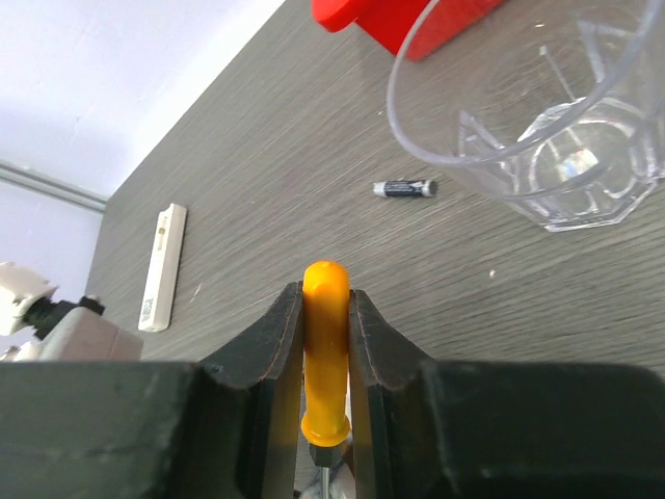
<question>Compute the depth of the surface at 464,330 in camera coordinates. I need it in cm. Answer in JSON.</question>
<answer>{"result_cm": 20}</answer>
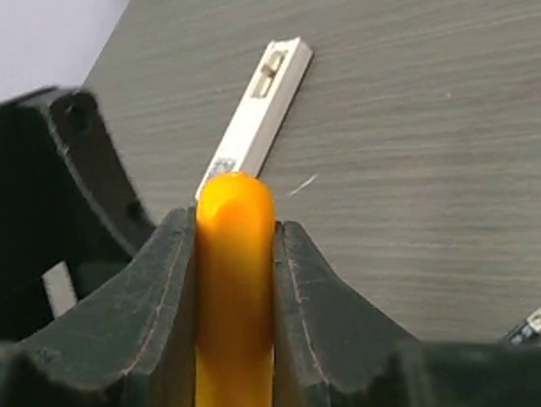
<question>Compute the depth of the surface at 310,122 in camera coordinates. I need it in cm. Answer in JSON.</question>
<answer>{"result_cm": 50}</answer>
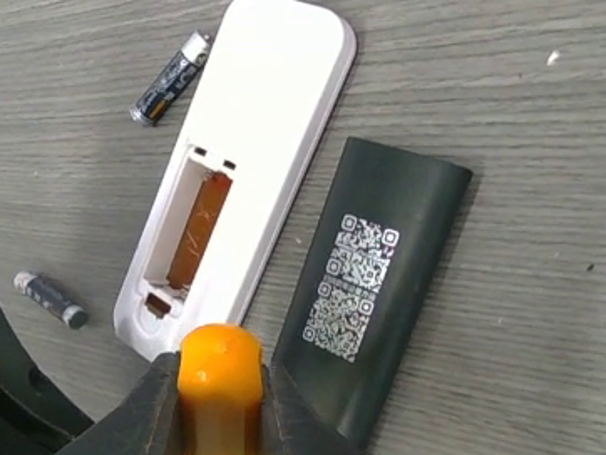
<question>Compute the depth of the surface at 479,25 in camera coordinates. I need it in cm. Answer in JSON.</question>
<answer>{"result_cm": 20}</answer>
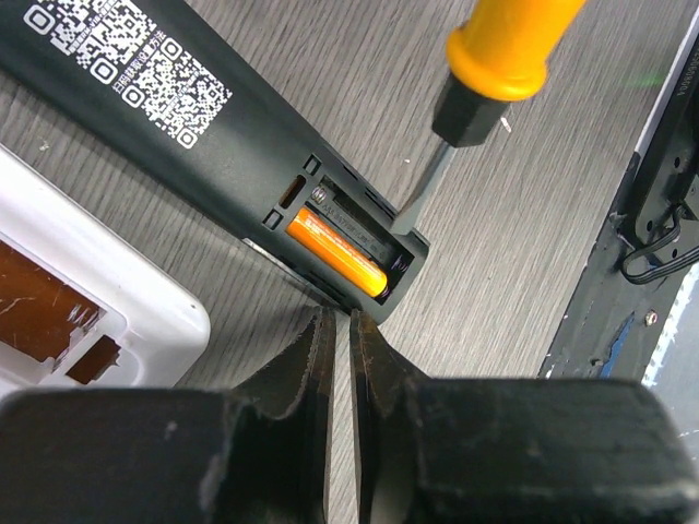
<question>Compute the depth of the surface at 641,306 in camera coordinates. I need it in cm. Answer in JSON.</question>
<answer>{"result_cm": 27}</answer>
